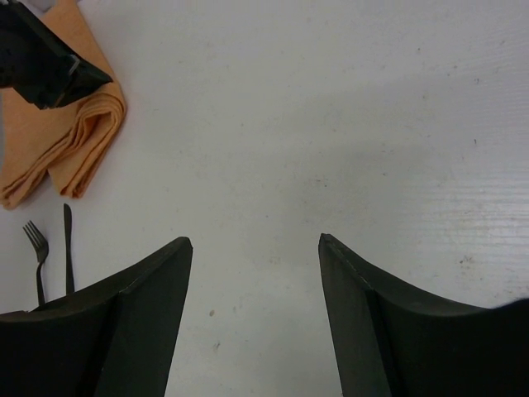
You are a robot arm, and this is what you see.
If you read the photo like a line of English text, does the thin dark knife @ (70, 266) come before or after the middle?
before
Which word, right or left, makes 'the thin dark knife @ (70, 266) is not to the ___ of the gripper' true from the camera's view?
right
